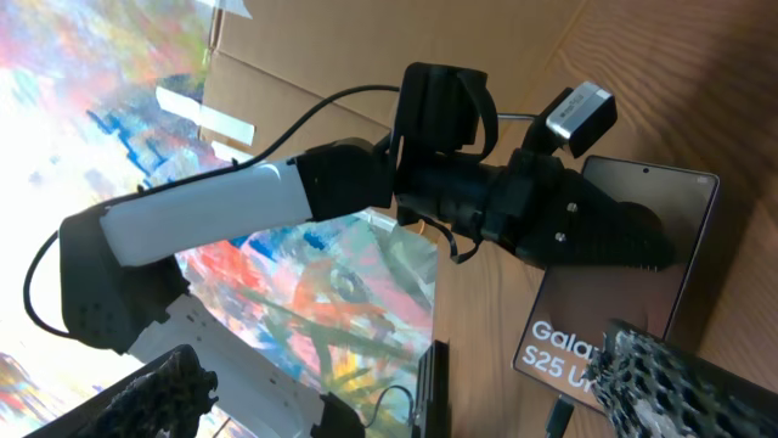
fingertips to the phone @ (590,293) along approach axis: 5.8 inches.
the phone @ (590,293) lateral side: Right.
